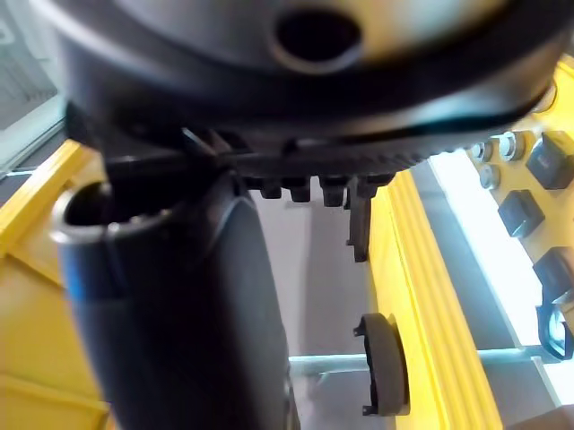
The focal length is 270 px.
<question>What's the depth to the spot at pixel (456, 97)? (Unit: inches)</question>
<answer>Looks like 2.1 in.</answer>
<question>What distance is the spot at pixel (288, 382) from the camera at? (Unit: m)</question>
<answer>Roughly 0.088 m from the viewpoint.</answer>
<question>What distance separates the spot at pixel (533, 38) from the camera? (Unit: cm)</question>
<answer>It's about 4.9 cm away.</answer>
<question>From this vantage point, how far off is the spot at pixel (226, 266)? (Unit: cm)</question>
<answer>Roughly 5.7 cm from the viewpoint.</answer>
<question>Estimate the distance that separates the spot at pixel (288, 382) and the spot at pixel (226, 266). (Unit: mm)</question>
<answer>Approximately 55 mm.</answer>
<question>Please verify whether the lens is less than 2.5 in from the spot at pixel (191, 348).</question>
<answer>Yes</answer>
